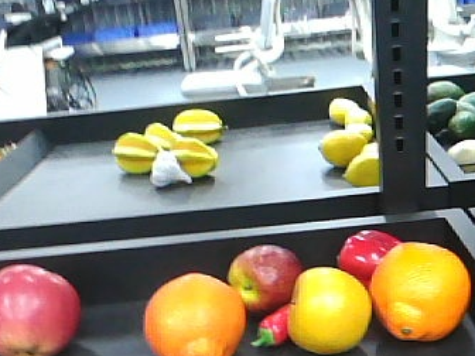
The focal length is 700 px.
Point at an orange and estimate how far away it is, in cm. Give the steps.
Position in the image: (194, 319)
Endpoints: (148, 301), (238, 345)
Apparent size = √((238 - 148)² + (345 - 301)²) = 100 px
Physical size ≈ 9.1 cm
Distance from the camera = focal length · physical size / apparent size = 700 · 9.1 / 100 = 63.7 cm
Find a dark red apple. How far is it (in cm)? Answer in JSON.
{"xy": [31, 305], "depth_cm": 66.6}
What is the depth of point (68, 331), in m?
0.694
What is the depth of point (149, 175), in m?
1.262
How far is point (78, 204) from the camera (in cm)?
116.0
